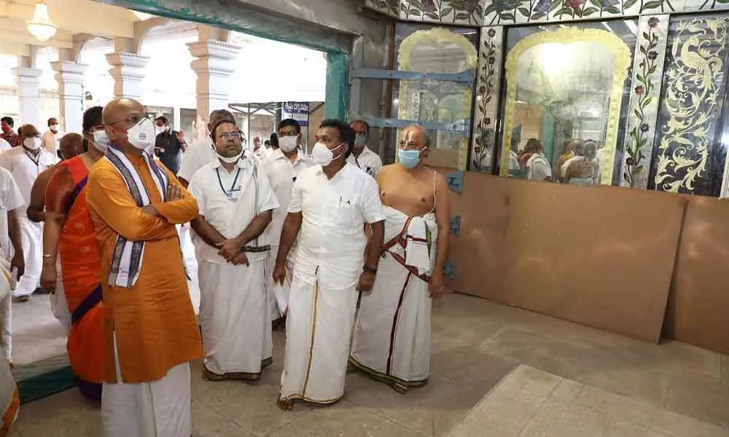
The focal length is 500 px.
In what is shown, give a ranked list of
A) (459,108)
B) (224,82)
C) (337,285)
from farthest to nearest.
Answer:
(224,82) > (459,108) > (337,285)

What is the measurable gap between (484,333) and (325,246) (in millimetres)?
2198

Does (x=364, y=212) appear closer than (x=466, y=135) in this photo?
Yes

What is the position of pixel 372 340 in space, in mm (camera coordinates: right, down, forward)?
(53, 852, 3516)

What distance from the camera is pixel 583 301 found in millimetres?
4812

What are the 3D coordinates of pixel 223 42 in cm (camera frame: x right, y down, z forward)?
(-226, -282, 806)

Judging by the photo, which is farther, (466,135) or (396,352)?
(466,135)

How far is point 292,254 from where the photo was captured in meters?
3.62

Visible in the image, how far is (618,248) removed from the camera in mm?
4625

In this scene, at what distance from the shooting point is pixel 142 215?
220cm

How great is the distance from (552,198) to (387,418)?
2940 millimetres

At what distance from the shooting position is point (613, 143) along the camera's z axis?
484 cm

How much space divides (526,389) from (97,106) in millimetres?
2949

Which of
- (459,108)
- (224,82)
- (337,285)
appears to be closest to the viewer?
(337,285)

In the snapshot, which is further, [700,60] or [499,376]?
[700,60]

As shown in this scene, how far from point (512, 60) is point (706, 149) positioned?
2002mm

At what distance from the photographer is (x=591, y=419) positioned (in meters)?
2.21

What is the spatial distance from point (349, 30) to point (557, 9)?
2069 millimetres

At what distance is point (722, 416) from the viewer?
10.8 ft

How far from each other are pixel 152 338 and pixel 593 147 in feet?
14.3

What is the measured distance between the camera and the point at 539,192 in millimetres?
5043

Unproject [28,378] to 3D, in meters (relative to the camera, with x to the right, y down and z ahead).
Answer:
(-2.05, 0.97, 3.07)

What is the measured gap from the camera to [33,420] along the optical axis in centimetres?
288
